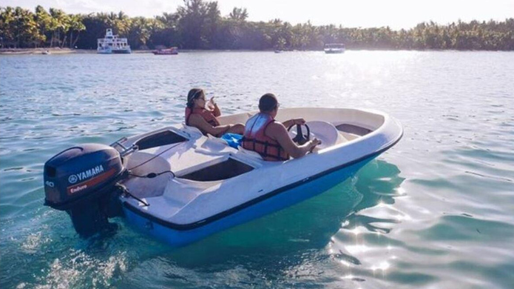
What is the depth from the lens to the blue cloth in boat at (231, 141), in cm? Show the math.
Opposite edges: (220, 137), (242, 137)
Actual size across the view ≈ 32.9 cm
Apparent size = 242 - 220 = 22 px
Focal length ≈ 420 px
Depth = focal length * actual size / apparent size = 420 * 32.9 / 22 = 628.1 cm
